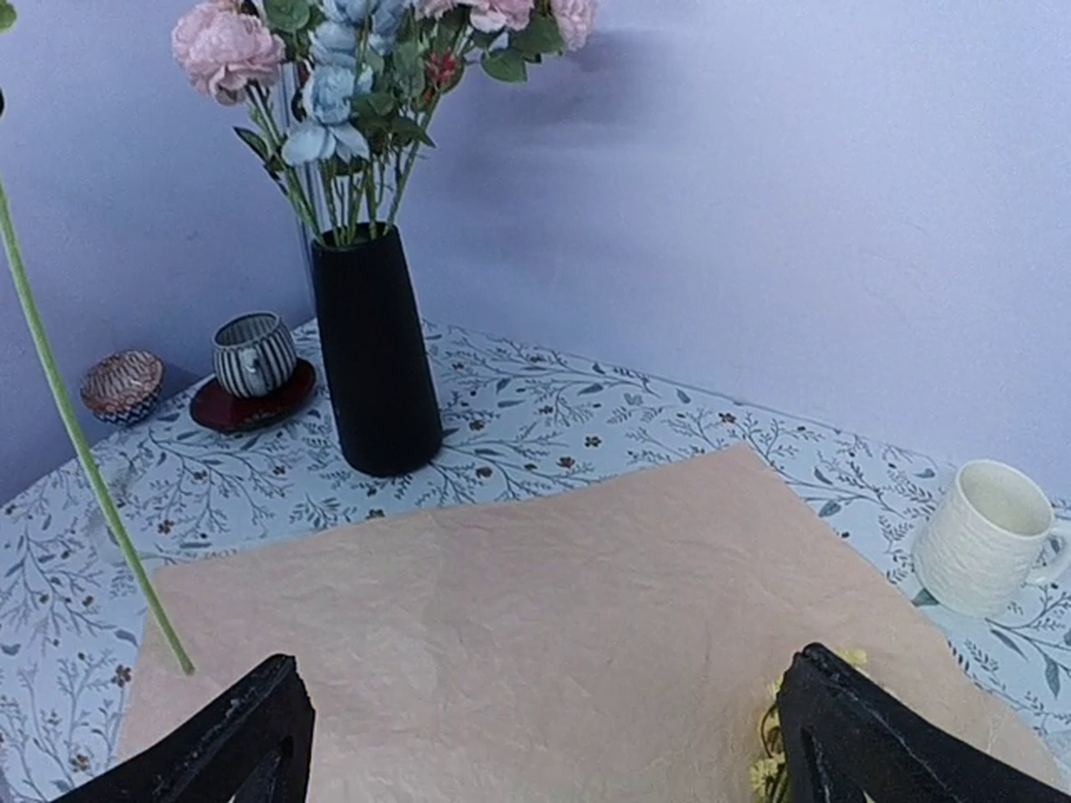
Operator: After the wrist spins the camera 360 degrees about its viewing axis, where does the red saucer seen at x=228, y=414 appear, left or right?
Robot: Left
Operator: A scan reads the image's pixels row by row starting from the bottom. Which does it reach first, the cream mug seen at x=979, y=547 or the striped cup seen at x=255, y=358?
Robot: The cream mug
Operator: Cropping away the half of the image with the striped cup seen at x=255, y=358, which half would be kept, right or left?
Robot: Right
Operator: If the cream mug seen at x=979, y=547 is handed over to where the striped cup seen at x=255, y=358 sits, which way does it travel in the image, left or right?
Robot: Left
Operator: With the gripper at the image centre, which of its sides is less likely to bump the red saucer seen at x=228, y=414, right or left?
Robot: Right
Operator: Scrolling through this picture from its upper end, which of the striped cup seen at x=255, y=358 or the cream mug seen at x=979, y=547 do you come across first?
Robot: The striped cup
